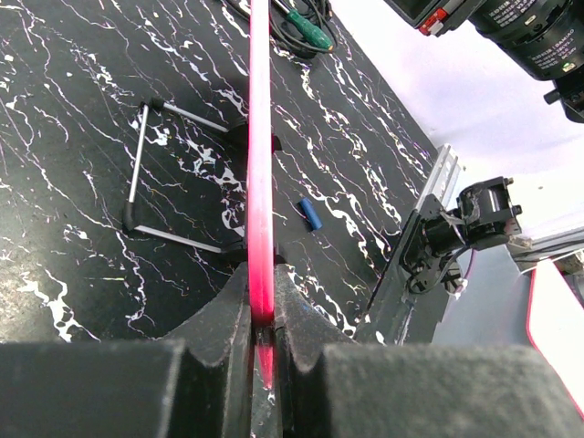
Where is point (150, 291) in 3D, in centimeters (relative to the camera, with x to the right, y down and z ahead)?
(-12.5, 6.4, 33.9)

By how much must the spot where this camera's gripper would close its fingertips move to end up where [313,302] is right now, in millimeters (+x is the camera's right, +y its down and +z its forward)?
(36, 77, 310)

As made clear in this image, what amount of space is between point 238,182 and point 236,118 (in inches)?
3.55

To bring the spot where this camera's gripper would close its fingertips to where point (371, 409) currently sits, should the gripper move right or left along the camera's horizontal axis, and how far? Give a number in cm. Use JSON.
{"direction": "right", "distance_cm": 1.7}

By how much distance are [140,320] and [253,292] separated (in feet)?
0.87

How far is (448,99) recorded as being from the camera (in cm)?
80.5

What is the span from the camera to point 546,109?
74.4 cm

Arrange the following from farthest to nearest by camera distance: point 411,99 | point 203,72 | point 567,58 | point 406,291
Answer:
point 411,99 → point 406,291 → point 203,72 → point 567,58

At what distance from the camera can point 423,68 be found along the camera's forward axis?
0.79 m

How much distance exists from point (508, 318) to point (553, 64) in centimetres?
57.8

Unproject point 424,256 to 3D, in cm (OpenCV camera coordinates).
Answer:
(20.5, 5.9, 62.2)

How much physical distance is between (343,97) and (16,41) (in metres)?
0.47

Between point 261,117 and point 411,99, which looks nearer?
point 261,117

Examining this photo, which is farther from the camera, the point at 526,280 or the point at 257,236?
the point at 526,280

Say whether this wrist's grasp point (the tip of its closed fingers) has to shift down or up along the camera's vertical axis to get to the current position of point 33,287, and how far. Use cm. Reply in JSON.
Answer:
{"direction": "down", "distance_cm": 3.3}

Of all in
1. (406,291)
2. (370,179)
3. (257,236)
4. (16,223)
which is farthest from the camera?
(370,179)

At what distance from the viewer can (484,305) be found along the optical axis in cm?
71.9

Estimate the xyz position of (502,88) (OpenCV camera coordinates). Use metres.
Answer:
(0.391, -0.242, 0.754)

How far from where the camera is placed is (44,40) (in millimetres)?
359

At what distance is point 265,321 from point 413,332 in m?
0.51

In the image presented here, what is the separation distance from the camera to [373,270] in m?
0.55

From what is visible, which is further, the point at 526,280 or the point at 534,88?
the point at 526,280

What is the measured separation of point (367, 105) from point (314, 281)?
38.4 centimetres

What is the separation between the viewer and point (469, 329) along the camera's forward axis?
0.66m

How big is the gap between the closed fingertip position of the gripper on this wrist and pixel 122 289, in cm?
22.4

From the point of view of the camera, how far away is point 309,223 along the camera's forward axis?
19.80 inches

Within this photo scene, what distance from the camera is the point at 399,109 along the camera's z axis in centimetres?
79.6
